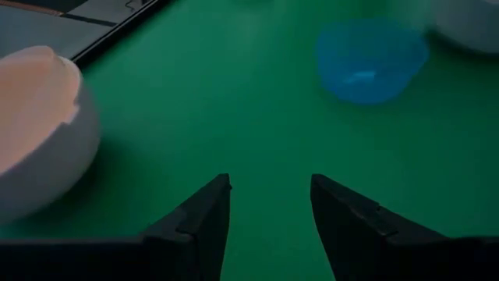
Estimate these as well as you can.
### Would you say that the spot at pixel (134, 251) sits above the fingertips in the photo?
no

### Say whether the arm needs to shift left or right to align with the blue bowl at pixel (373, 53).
right

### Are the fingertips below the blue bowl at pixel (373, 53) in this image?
yes

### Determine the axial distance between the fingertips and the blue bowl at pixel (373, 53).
0.258 meters

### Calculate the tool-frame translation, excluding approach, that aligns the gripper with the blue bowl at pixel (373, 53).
0.151 meters to the right / 0.053 meters up

